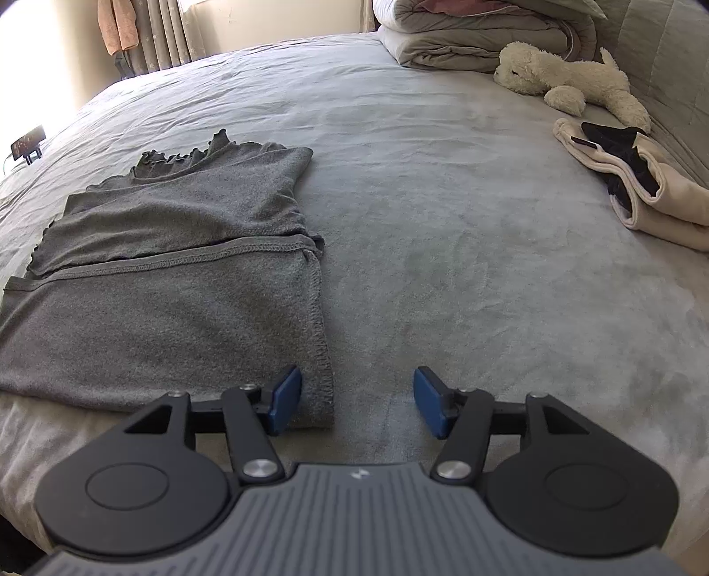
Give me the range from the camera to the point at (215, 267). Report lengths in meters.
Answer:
0.203
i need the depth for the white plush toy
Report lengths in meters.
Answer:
0.396
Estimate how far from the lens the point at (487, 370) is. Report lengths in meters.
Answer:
0.157
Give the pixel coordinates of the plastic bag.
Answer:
not in frame
